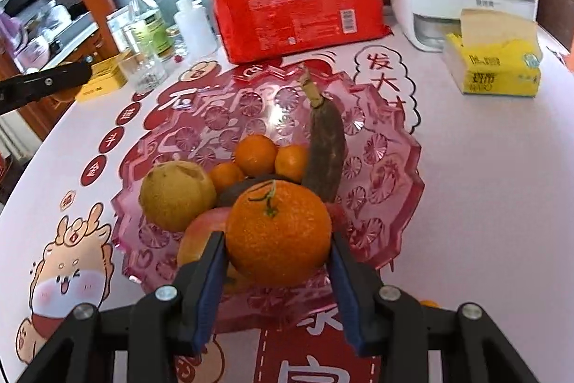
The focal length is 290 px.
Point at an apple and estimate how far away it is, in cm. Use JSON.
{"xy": [211, 220], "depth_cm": 17.8}
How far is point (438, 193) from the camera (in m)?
0.250
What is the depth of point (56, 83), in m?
0.147
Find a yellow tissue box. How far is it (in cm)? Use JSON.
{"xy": [501, 61], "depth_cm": 27.6}
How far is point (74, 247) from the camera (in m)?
0.308
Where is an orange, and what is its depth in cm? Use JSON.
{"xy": [276, 225], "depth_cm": 10.4}
